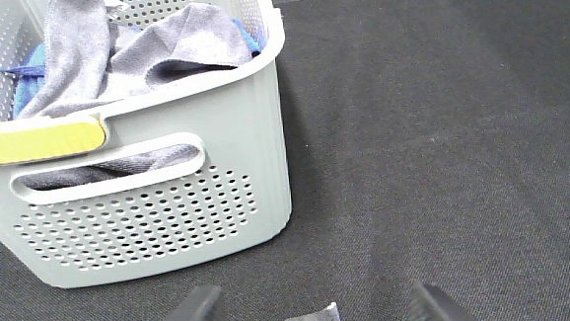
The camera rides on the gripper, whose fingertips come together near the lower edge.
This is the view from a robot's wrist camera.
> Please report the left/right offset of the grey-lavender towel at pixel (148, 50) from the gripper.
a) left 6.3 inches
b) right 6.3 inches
a) left 6.3 inches
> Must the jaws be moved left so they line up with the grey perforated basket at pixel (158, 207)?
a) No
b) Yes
b) Yes
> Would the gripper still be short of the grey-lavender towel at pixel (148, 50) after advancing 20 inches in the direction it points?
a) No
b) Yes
a) No
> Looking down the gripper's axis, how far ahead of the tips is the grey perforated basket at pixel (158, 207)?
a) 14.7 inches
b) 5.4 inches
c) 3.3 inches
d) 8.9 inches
d) 8.9 inches
